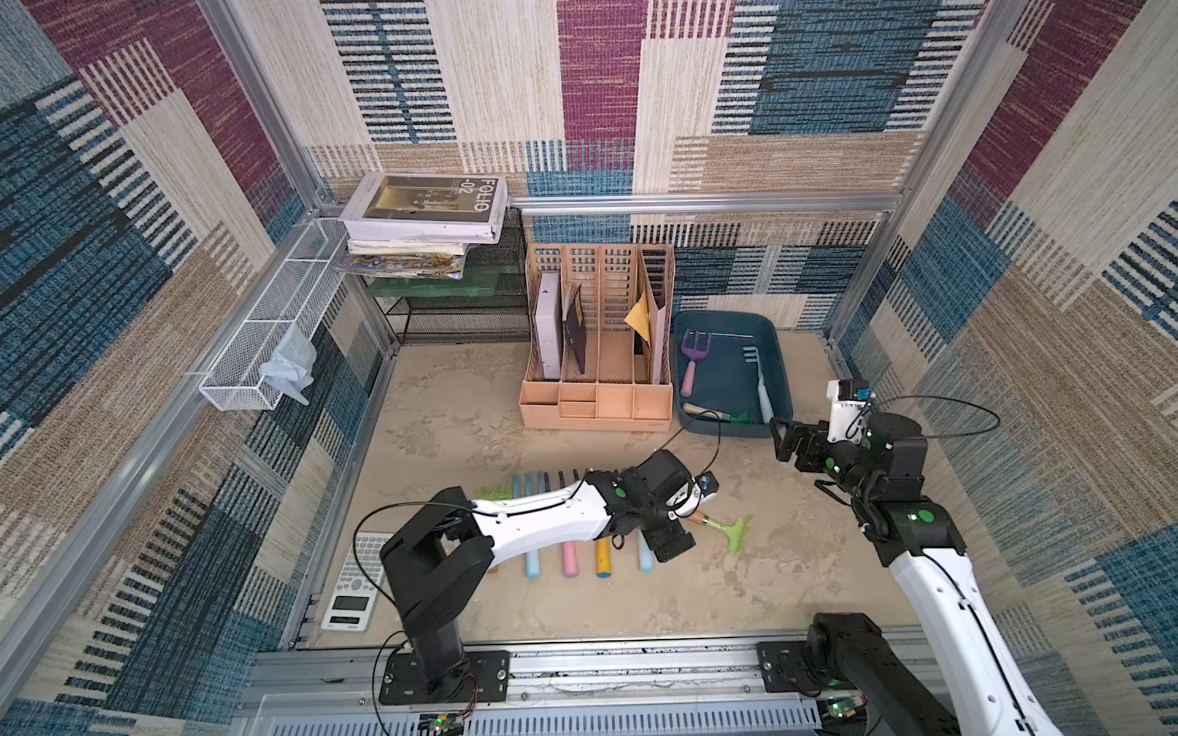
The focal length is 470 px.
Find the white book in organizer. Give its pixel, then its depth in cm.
(548, 313), 98.8 cm
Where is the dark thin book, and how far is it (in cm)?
(575, 318), 112.7 cm
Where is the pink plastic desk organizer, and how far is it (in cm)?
(620, 394), 102.5 cm
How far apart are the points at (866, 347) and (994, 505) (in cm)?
46.8
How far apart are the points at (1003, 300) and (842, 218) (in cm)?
37.4
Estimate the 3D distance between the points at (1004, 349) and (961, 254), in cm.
19.6
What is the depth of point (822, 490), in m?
0.663
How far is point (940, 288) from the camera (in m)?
0.894
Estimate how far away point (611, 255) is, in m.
1.090
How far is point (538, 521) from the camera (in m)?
0.520
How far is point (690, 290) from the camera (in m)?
1.177
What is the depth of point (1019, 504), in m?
0.736
